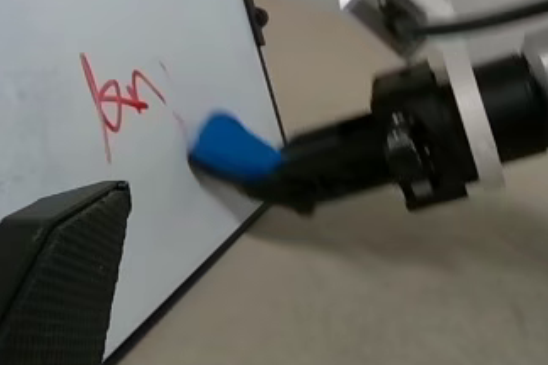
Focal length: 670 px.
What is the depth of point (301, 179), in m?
0.313
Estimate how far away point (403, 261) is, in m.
0.347
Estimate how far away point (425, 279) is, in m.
0.335
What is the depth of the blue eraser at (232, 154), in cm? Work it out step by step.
Actual size ≈ 3.6 cm
Edge pixels: (201, 130), (261, 177)
Size in the image = sqrt((261 - 201)^2 + (177 - 130)^2) = 76 px
Distance from the camera = focal length * actual size / size in the image = 670 * 3.6 / 76 = 31.7 cm
